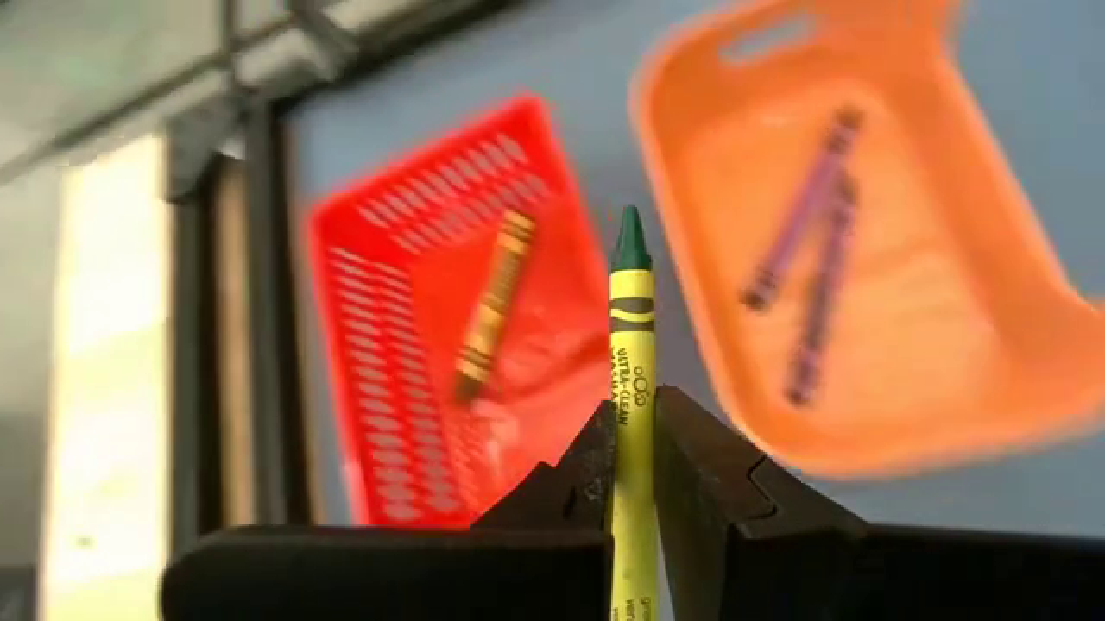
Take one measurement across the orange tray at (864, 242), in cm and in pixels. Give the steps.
True size: about 10.7 cm
Edge pixels: (683, 285), (1019, 185)
Size in the image = sqrt((1019 - 683)^2 + (285 - 185)^2) = 351 px
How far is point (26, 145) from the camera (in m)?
2.022
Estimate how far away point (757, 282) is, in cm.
22.7
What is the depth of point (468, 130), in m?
0.227
